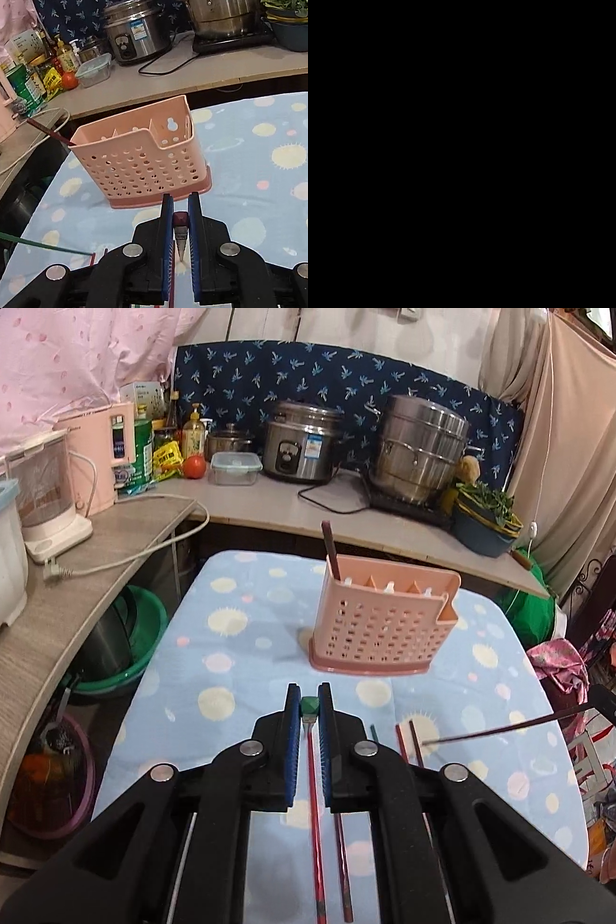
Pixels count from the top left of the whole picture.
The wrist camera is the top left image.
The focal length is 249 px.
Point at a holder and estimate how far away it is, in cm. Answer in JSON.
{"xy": [140, 160], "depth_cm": 35.3}
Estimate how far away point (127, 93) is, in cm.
74.1
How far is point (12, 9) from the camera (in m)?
0.906
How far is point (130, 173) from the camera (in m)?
0.370
